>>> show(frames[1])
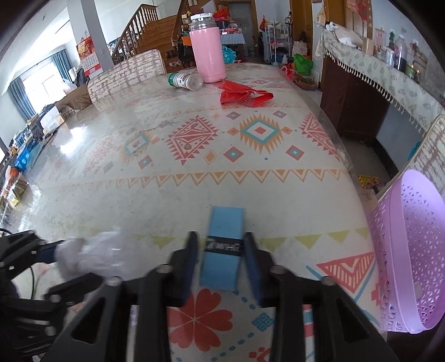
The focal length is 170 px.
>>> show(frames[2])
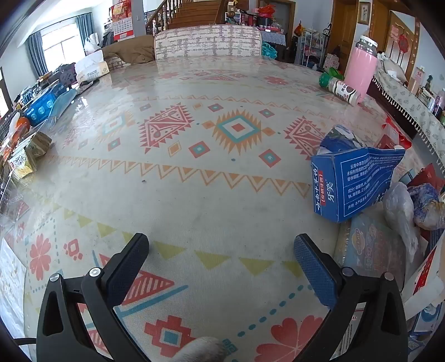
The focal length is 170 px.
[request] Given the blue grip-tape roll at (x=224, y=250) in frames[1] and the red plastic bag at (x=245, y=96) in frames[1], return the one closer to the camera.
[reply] The blue grip-tape roll, it seems.
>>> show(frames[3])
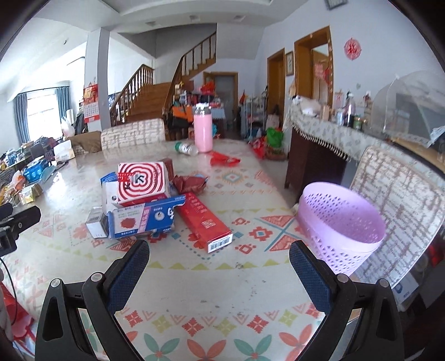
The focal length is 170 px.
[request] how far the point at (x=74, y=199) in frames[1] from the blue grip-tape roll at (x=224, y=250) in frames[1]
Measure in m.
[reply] Approximately 0.244 meters.
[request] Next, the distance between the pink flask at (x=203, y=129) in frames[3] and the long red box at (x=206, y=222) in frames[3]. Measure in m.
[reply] Just about 0.436 meters.
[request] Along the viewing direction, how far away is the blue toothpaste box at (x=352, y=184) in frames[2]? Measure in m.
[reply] Its depth is about 0.088 meters.
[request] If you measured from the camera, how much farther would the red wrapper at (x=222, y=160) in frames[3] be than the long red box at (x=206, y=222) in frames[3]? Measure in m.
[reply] It's 0.268 meters deeper.
